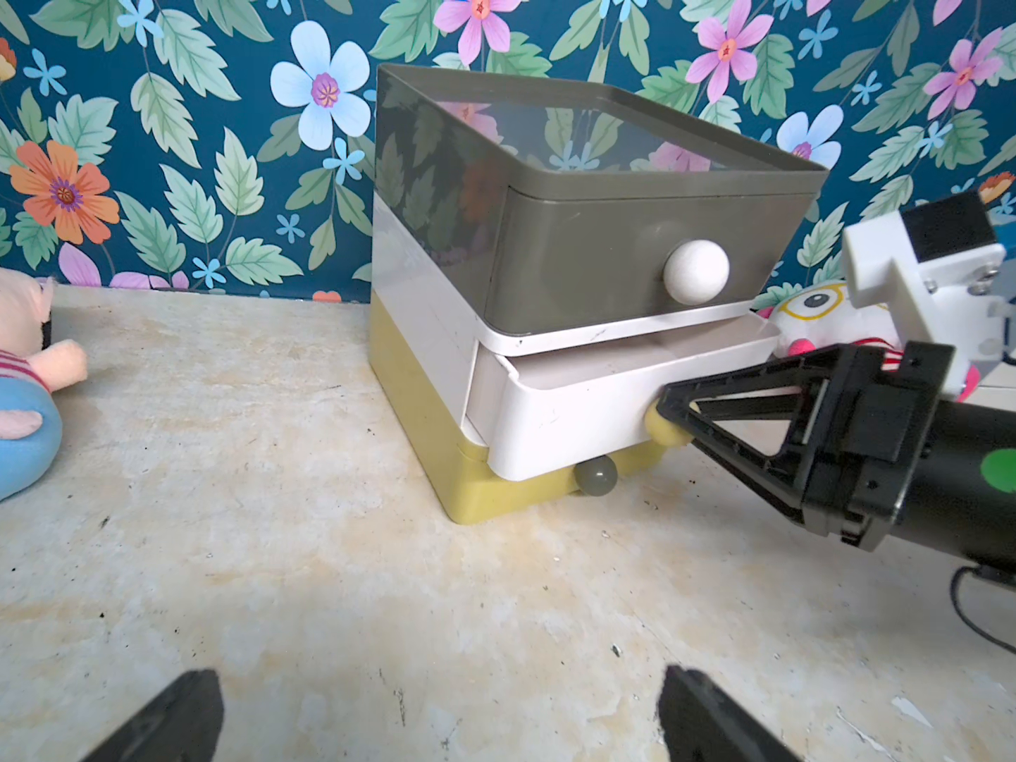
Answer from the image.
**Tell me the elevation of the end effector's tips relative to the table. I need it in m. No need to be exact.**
0.17

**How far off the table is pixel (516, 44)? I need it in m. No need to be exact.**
0.23

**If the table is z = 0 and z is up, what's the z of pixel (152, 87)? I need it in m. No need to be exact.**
0.16

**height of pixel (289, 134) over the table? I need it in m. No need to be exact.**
0.14

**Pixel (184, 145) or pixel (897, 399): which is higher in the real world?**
pixel (897, 399)

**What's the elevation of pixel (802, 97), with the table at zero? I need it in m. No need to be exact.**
0.23

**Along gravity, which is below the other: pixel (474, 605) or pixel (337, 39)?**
pixel (474, 605)

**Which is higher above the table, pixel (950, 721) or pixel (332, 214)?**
pixel (332, 214)

